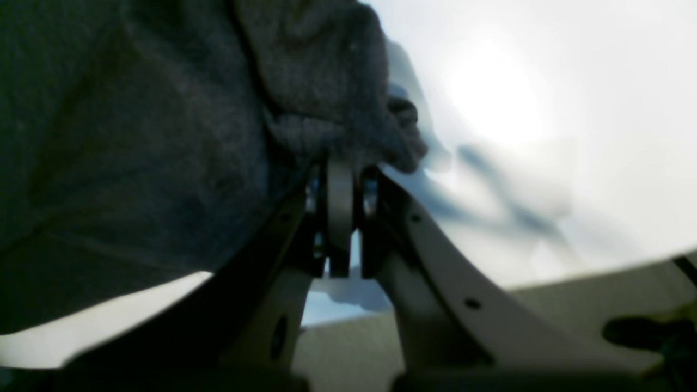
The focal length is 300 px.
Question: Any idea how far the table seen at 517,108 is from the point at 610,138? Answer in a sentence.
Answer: A straight line from the table seen at 517,108 to the point at 610,138 would be 1.4 in long.

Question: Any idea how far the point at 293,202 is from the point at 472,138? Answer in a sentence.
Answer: A straight line from the point at 293,202 to the point at 472,138 would be 3.1 in long.

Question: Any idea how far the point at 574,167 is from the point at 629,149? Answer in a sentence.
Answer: A straight line from the point at 574,167 to the point at 629,149 would be 0.7 in long.

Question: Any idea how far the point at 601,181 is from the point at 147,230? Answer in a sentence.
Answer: A straight line from the point at 601,181 to the point at 147,230 would be 8.4 in long.

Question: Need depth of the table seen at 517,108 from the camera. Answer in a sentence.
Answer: The camera sees the table seen at 517,108 at a depth of 4.5 in.

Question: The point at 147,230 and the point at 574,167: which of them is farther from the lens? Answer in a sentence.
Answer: Of the point at 147,230 and the point at 574,167, the camera is farther from the point at 147,230.

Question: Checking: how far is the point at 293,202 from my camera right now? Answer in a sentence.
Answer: From the lens, the point at 293,202 is about 3.6 in away.

